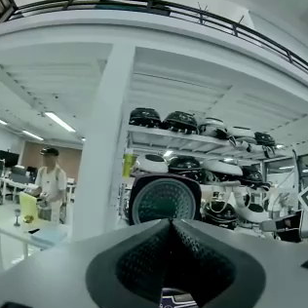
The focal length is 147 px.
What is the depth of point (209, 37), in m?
1.349
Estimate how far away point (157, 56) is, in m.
1.373
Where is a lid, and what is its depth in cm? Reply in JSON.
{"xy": [163, 201], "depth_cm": 52.0}
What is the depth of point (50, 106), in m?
3.039
